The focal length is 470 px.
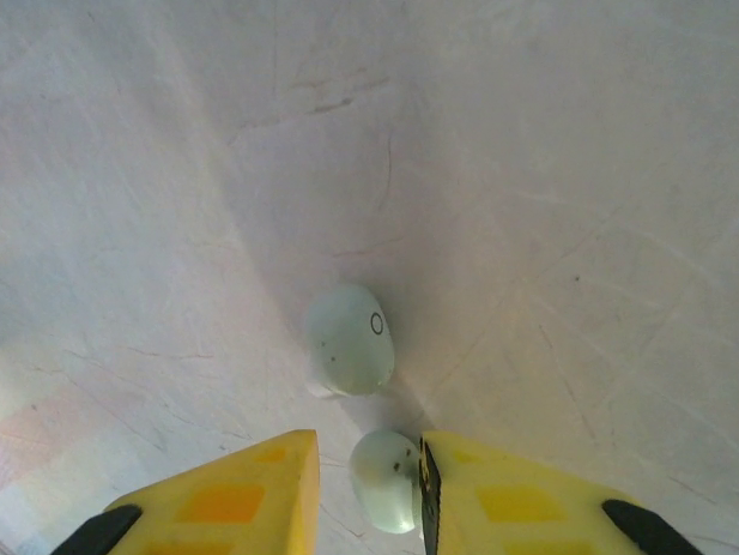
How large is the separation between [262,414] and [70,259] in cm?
8.5

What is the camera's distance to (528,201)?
0.234 ft

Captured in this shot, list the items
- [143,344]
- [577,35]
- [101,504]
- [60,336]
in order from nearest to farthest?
[577,35] < [143,344] < [60,336] < [101,504]

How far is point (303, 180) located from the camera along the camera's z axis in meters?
0.091

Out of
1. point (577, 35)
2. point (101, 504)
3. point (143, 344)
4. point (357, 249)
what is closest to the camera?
point (577, 35)

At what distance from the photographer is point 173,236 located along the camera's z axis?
11.8 centimetres

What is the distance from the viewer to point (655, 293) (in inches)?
2.64

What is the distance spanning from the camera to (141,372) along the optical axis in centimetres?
15.3

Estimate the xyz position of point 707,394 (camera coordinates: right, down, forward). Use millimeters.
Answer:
(49, 17, 69)

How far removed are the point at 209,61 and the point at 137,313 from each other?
0.270ft

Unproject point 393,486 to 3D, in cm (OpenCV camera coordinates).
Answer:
(0.5, 4.1, 9.3)

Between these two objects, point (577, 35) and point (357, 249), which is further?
point (357, 249)

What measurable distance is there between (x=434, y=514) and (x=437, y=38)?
75mm

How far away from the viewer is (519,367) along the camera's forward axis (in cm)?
8.2

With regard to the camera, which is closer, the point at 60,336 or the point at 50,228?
the point at 50,228

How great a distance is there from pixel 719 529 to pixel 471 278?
0.180 feet

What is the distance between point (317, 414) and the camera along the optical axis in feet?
0.376

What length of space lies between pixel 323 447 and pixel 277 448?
0.131 ft

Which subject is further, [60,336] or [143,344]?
[60,336]

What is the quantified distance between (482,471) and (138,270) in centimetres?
10.7

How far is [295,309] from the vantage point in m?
0.105

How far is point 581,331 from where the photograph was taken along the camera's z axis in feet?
0.244

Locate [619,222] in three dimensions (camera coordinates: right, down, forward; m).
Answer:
(0.035, -0.008, 0.066)
